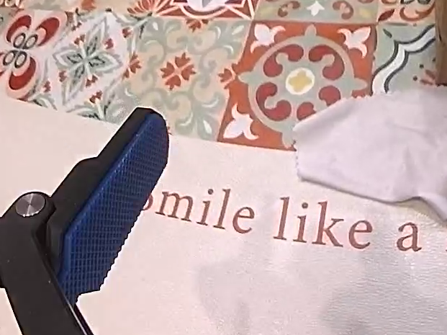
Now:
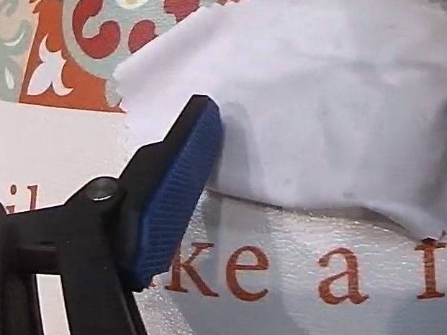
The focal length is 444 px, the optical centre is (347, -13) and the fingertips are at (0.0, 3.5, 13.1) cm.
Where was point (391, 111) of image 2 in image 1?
[439, 158]
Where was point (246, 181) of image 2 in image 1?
[364, 187]
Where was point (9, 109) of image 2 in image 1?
[209, 145]
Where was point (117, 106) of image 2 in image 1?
[290, 147]
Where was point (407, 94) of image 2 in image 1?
out of view
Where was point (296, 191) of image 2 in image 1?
[391, 193]
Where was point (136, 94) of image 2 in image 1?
[303, 142]
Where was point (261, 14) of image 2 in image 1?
[376, 105]
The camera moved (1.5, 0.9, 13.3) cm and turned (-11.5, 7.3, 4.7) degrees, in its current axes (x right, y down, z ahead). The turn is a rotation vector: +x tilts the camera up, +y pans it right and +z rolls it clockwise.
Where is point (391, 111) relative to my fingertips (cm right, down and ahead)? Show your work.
Same point in image 1: (439, 158)
Lens distortion: too large to triangulate
Depth by eye ≈ 12.6 cm
Right of the camera = (x - centre x) · depth / focal length = (391 - 347) · 12.6 / 444 = 1.2 cm
Down from the camera = (y - centre y) · depth / focal length = (111 - (-13)) · 12.6 / 444 = 3.5 cm
Offset = (right, down, depth) - fingertips = (1.2, 3.5, 12.6) - (0.0, 3.5, 13.1) = (1.2, 0.0, -0.5) cm
Between the fingers? yes
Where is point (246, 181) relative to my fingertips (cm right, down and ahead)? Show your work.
Same point in image 1: (364, 187)
Lens distortion: too large to triangulate
Depth by eye ≈ 11.7 cm
Right of the camera ≈ -2.9 cm
Down from the camera ≈ 5.6 cm
Offset = (right, down, depth) - fingertips = (-2.9, 5.6, 11.7) - (0.0, 3.5, 13.1) = (-2.9, 2.1, -1.4) cm
Between the fingers? maybe
